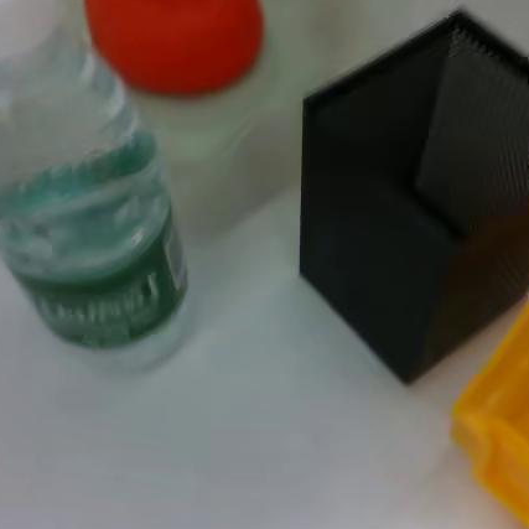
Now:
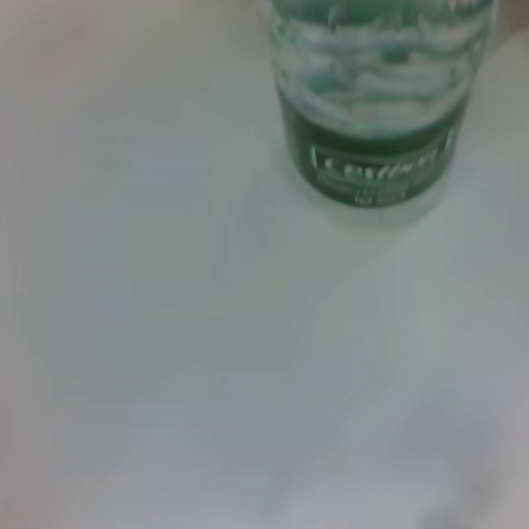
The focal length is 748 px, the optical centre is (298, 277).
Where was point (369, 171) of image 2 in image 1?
[79, 313]
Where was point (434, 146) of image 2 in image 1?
[137, 291]
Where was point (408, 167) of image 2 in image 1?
[116, 310]
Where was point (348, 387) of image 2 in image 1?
[83, 523]
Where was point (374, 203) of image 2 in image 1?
[103, 344]
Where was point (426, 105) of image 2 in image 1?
[108, 254]
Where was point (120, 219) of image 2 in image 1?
out of view
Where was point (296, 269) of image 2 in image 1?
[47, 412]
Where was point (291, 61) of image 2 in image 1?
out of view
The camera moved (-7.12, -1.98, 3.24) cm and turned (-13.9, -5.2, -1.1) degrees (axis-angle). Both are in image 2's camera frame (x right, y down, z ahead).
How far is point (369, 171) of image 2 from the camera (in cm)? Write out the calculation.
In image 1: (79, 313)
Lens distortion: small
With the camera's turn undone = (79, 313) rotated by (13.9, 5.2, 1.1) degrees = (149, 127)
Disparity in x = 149 - 369 = -220 px
Pixels from centre = 149 - 298 = -149 px
Depth = (focal length × move right - pixels from centre × move ahead) / disparity = (748 × (-7.12) - (-149) × 3.24) / (-220) = (-5325.76 - (-482.76)) / (-220) = -4843 / (-220) = 22.0 cm
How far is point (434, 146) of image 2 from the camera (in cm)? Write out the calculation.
In image 1: (137, 291)
Lens distortion: small
With the camera's turn undone = (137, 291) rotated by (13.9, 5.2, 1.1) degrees = (206, 105)
Disparity in x = 206 - 434 = -228 px
Pixels from centre = 206 - 298 = -92 px
Depth = (focal length × move right - pixels from centre × move ahead) / disparity = (748 × (-7.12) - (-92) × 3.24) / (-228) = (-5325.76 - (-298.08)) / (-228) = -5027.68 / (-228) = 22.1 cm
